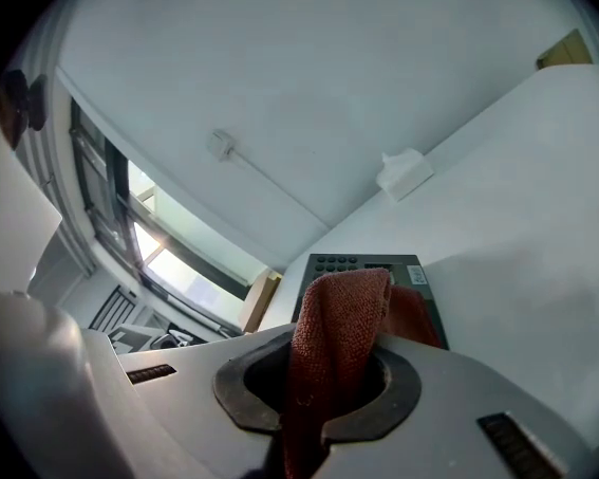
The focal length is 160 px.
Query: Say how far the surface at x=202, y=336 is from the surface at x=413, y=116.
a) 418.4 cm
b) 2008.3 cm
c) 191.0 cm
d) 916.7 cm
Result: a
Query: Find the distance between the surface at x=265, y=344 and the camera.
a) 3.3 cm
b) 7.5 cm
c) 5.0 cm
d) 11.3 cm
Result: b
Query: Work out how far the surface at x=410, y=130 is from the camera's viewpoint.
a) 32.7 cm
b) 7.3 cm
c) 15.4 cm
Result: a
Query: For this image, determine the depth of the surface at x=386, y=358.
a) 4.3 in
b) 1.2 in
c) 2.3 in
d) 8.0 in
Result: c
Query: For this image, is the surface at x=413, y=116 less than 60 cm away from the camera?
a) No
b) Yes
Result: b
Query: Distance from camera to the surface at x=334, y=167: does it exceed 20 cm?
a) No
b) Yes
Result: b
